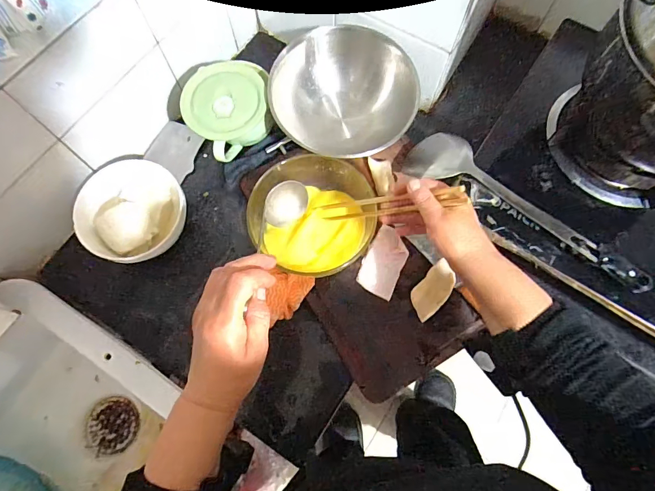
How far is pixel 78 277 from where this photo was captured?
0.617 m

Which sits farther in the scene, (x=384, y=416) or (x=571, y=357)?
(x=384, y=416)

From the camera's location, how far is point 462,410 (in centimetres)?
116.3

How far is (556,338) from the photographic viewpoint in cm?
34.0

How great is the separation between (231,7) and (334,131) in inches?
11.49

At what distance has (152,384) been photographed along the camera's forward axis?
529mm

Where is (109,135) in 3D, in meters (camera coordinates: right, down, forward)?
(-0.336, -0.170, 0.596)

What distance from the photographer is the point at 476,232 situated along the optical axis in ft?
1.337

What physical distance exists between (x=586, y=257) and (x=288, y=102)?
467mm

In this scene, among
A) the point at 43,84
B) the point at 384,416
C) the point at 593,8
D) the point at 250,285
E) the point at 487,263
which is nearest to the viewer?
the point at 250,285

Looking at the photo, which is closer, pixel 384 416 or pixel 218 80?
pixel 218 80

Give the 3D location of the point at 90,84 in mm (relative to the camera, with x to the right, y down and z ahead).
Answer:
(-325, -221, 532)

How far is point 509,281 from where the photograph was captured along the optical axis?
1.247 ft

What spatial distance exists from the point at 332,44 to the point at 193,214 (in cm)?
34.0

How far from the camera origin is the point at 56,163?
0.542 m

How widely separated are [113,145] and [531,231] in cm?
63.9

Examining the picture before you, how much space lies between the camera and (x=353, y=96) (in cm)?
65.9

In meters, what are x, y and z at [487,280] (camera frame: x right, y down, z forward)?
(0.157, 0.034, 0.381)

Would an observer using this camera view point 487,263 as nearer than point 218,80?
Yes

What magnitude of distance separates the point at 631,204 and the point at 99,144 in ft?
2.521

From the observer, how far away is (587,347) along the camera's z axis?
328mm

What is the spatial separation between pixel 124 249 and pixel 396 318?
0.413 metres

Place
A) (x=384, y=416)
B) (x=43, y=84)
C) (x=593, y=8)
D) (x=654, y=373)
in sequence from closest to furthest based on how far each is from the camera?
(x=43, y=84)
(x=654, y=373)
(x=593, y=8)
(x=384, y=416)
